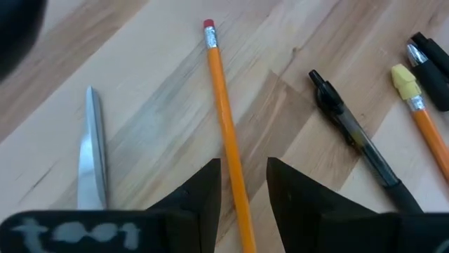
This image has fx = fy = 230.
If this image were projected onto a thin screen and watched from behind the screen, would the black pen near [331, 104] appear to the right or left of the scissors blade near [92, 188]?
left
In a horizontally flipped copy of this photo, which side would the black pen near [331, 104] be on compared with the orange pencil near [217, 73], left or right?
left
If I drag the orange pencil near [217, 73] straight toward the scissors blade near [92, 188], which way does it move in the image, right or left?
left
